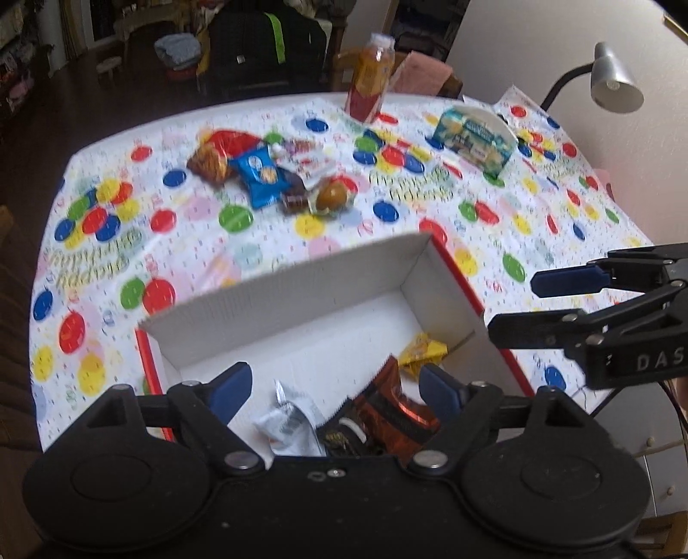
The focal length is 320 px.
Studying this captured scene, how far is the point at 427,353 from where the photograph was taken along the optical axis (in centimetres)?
31.2

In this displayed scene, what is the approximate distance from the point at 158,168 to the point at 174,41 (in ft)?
7.559

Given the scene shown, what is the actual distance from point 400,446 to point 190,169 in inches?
18.30

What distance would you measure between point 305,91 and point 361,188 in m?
1.777

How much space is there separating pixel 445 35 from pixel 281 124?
3335 mm

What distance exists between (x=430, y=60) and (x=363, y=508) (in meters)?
1.140

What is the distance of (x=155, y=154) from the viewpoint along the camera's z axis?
44.1cm

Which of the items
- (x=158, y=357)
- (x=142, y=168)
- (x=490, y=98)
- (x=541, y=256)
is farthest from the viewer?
(x=490, y=98)

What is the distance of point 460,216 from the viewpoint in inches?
18.85

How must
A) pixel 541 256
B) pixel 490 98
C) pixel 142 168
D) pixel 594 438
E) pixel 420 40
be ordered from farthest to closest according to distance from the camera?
pixel 420 40 > pixel 490 98 > pixel 541 256 > pixel 142 168 > pixel 594 438

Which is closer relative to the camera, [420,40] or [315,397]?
[315,397]

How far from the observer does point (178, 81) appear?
1838 millimetres

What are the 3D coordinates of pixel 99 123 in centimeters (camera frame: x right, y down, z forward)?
(-164.9, -117.3, 152.0)

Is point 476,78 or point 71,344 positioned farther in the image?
point 476,78

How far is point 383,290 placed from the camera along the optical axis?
371 mm

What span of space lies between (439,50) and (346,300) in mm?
3445

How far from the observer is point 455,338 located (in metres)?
0.313

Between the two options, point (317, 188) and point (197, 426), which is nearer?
point (197, 426)

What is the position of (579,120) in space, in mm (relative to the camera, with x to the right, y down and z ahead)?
(760, -542, 679)

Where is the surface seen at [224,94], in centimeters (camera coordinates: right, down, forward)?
(-74.1, -129.9, 171.5)

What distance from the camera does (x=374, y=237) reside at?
0.425 m

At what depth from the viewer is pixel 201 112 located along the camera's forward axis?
1.693 ft

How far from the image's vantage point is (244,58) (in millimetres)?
1423
